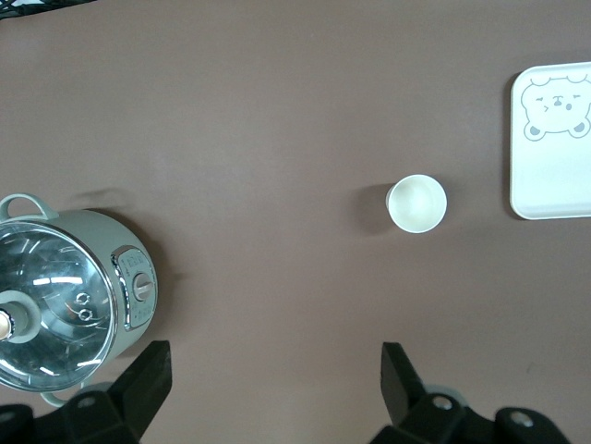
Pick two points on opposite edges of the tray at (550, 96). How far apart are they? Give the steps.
Real size ≈ 22.2 cm
Opposite edges: (550, 66), (550, 218)
Size in pixels = 218 - 66 = 152 px
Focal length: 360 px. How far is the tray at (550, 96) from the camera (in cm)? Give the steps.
Distance = focal length × real size / size in pixels = 360 × 22.2 / 152 = 52.6 cm
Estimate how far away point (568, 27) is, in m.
0.51
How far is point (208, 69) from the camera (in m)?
0.55
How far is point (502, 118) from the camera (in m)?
0.53
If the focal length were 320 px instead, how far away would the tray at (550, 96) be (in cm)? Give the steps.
Distance = focal length × real size / size in pixels = 320 × 22.2 / 152 = 46.7 cm
